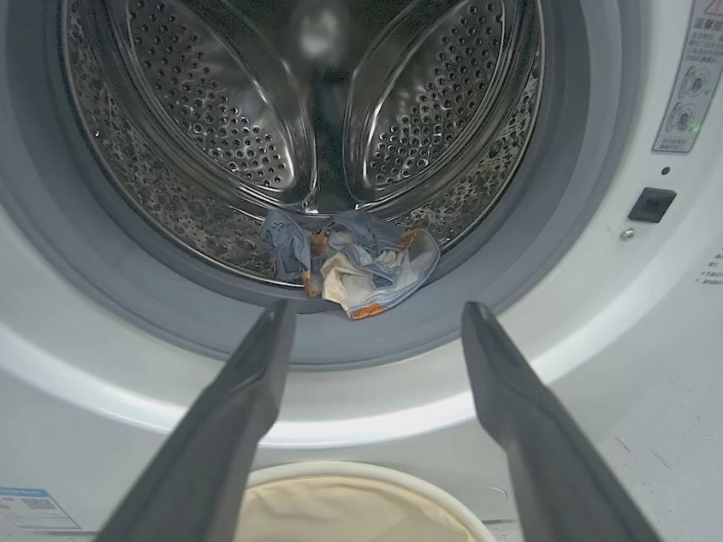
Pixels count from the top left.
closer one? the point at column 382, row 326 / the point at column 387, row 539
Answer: The point at column 382, row 326
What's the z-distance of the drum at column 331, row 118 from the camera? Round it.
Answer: Roughly 54 centimeters
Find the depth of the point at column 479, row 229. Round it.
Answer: Roughly 32 centimeters
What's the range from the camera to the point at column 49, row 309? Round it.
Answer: Roughly 27 centimeters
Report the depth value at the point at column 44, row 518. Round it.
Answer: Roughly 45 centimeters
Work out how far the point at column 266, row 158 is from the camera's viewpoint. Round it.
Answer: Roughly 56 centimeters
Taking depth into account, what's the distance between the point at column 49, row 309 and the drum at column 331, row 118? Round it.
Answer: Roughly 38 centimeters
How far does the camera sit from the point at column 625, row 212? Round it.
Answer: Roughly 25 centimeters
